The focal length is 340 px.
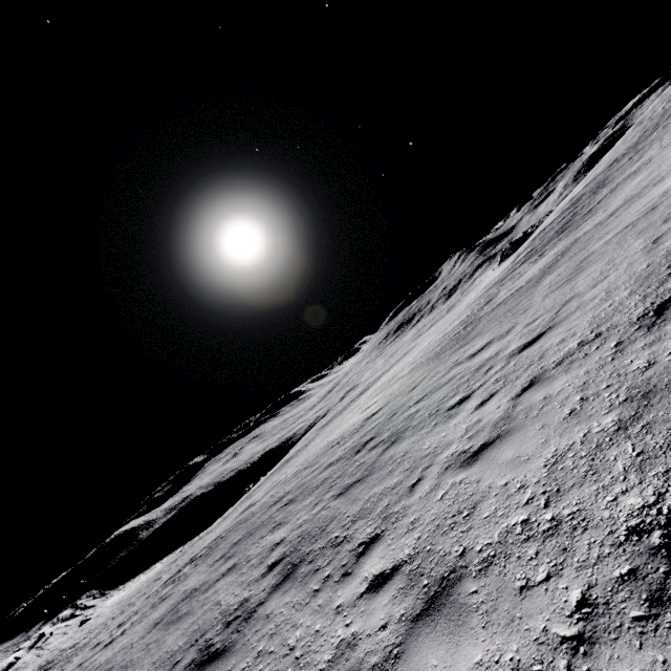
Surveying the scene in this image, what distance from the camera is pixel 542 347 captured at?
7.31 metres

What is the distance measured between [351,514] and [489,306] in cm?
1463

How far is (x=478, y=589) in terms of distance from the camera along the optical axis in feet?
10.3

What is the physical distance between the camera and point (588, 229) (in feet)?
53.6

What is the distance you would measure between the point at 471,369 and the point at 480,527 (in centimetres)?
675

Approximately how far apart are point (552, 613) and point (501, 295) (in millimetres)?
18071

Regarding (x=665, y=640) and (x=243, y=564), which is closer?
(x=665, y=640)

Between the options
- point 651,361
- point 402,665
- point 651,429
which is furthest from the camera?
point 651,361

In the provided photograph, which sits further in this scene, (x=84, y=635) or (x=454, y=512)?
(x=84, y=635)

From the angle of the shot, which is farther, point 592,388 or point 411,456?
point 411,456

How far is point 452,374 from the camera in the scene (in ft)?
36.2

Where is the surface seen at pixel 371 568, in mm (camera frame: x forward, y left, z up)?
(4750, -512, -3303)

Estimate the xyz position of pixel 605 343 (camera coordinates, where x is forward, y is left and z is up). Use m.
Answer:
(5.40, -4.34, -0.13)

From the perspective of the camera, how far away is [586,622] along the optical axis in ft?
7.45

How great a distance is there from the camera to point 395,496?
20.5ft

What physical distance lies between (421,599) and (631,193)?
67.1 ft

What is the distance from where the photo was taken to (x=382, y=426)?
11.7 m

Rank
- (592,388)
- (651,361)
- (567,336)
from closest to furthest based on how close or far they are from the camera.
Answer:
1. (651,361)
2. (592,388)
3. (567,336)

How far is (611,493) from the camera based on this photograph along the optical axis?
297 cm

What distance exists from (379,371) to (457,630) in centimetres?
7122

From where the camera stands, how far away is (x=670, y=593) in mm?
2074

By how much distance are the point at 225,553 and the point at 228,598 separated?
4.14 m

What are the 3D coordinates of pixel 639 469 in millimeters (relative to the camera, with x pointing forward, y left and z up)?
(2982, -2698, -1188)
